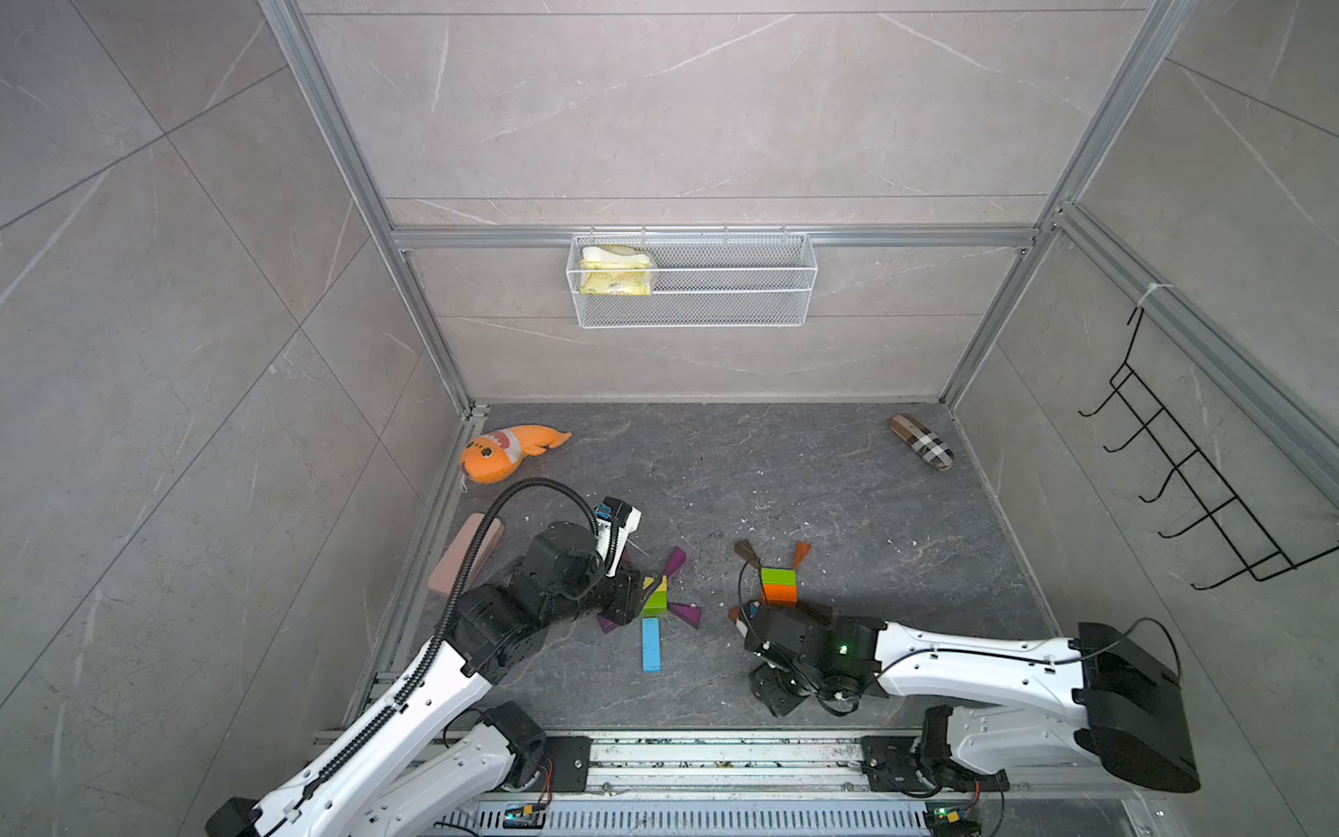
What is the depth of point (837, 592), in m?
0.94
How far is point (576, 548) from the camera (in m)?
0.53
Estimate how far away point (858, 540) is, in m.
0.99
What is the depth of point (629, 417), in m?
1.20
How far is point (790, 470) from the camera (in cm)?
110.5
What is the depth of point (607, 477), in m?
1.09
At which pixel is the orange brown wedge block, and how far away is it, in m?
(803, 549), 0.952 m
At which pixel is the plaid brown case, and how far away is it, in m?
(925, 443), 1.106 m
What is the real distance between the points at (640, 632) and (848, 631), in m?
0.40
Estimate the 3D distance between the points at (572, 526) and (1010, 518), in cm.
97.3
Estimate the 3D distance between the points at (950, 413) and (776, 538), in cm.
61.8
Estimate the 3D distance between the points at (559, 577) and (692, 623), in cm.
41.5
